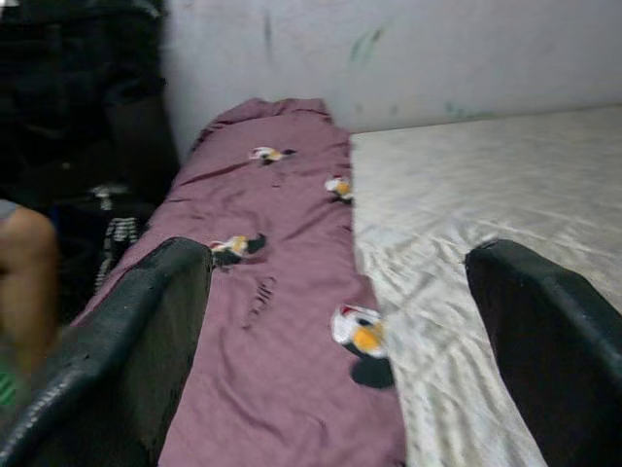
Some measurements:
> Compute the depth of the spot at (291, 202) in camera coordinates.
about 86.1 centimetres
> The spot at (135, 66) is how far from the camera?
about 101.5 centimetres
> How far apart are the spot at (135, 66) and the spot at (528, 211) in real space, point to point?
about 98.4 centimetres
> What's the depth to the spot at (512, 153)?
about 104.0 centimetres
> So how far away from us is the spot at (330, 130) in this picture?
about 119.4 centimetres
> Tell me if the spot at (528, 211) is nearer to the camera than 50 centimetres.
no
